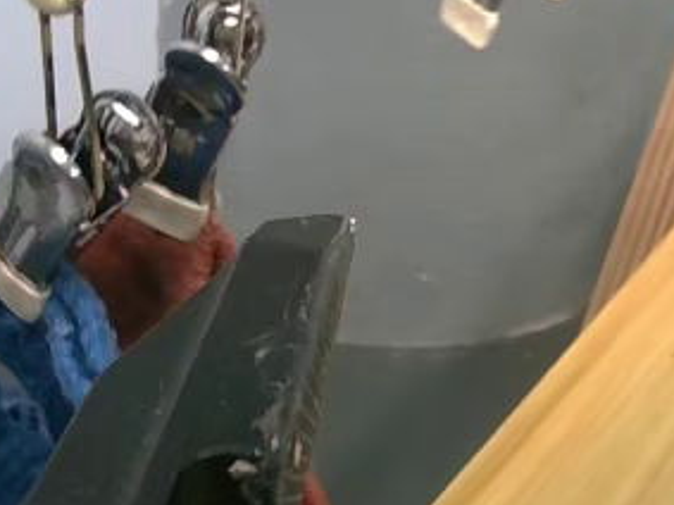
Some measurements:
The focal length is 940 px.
How far is the spot at pixel <584, 337> from where the picture was taken? Give it in centimetres.
Answer:
~44.3 centimeters
Give the depth of the spot at pixel <151, 453> relative to the camera. Give it in centimetres.
Answer:
~6.6 centimeters
What's the range from the camera to the spot at pixel <256, 458>? Give it in centimetres.
Answer:
~6.5 centimeters
Is the separation between the spot at pixel <291, 372> and the camera under 4 centimeters? Return a boolean.
Answer:
false
Kindly provide the distance between the spot at pixel <151, 453> and the spot at pixel <129, 441>. Give it in centimetres.
Answer:
~0.2 centimeters
